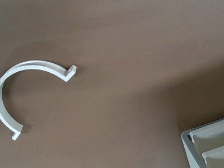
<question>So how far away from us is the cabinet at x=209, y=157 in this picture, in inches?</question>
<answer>Roughly 16.1 inches</answer>
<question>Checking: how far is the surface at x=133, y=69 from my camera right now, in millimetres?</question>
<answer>Roughly 407 millimetres</answer>
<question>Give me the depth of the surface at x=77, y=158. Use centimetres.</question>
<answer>Roughly 48.8 centimetres</answer>
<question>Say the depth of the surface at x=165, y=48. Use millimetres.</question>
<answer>Roughly 396 millimetres</answer>
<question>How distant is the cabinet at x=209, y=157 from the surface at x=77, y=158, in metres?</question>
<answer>Roughly 0.278 metres</answer>
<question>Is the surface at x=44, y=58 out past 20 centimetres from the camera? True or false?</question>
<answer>True</answer>
